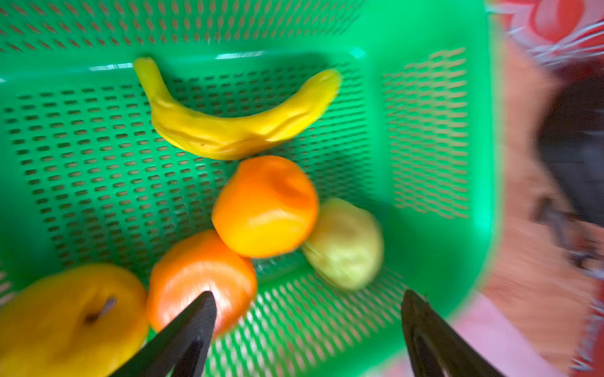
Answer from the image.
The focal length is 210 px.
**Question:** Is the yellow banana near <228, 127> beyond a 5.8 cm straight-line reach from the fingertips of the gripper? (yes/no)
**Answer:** yes

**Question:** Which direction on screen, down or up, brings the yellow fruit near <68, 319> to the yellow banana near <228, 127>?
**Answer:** up

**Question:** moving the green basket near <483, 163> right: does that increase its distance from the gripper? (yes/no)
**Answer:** yes

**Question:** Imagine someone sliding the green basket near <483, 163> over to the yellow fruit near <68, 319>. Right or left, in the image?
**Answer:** left

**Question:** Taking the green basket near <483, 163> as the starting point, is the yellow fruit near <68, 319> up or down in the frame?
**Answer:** down

